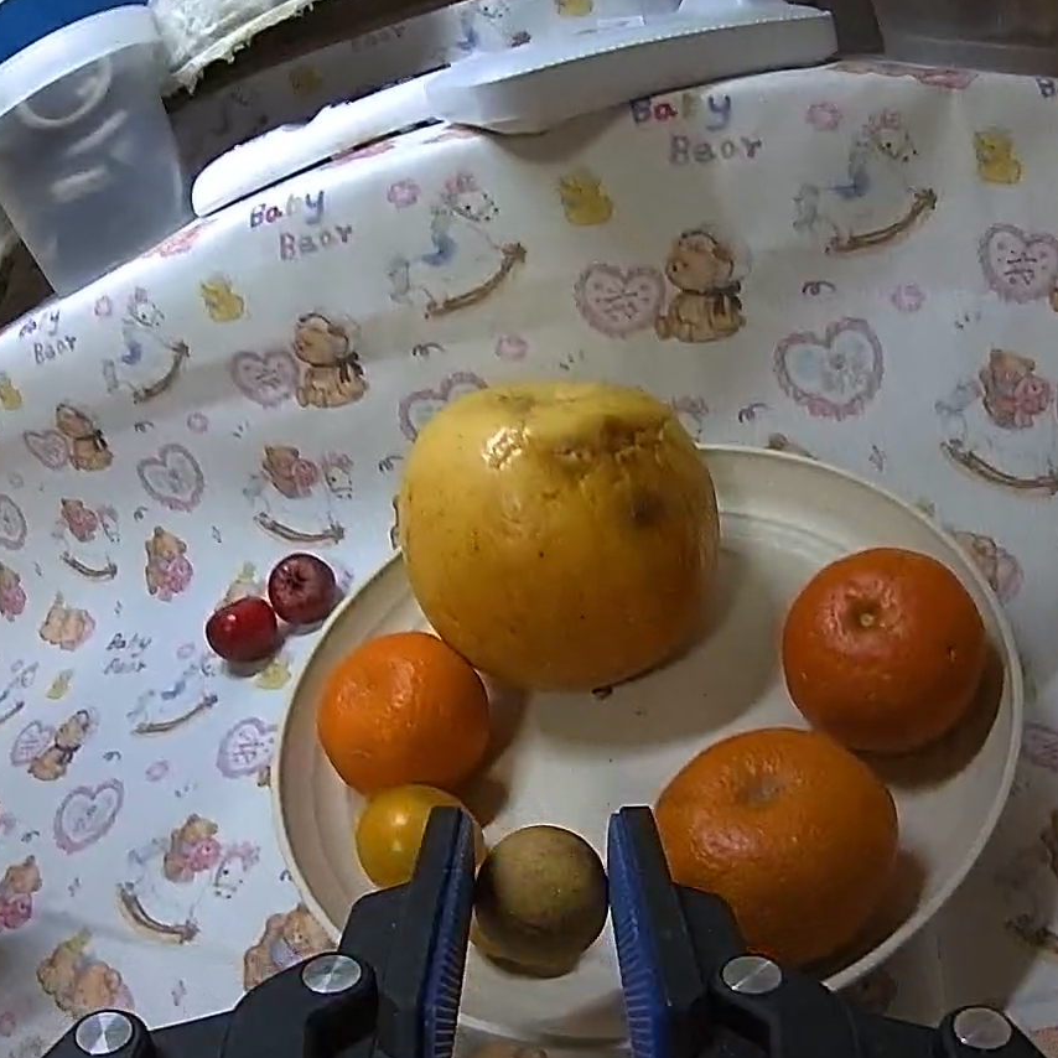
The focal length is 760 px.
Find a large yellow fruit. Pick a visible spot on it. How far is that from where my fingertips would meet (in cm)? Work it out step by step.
Where the fingertips would meet: pixel (546, 841), depth ≈ 12.9 cm
Large yellow fruit: pixel (556, 515), depth ≈ 16.8 cm
Forward = object depth - fingertip depth = 16.8 - 12.9 = 3.9 cm
Right of the fingertips ≈ 0.3 cm
Down from the fingertips ≈ -6.2 cm
Distance = sqrt(forward^2 + right^2 + down^2) = sqrt(3.9^2 + 0.3^2 + (-6.2)^2) = 7.3 cm
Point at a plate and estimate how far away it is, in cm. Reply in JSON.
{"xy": [577, 756], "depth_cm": 20.1}
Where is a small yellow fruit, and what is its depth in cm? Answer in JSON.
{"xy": [392, 828], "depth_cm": 16.8}
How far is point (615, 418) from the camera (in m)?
0.175
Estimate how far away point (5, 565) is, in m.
0.346
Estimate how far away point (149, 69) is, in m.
0.220
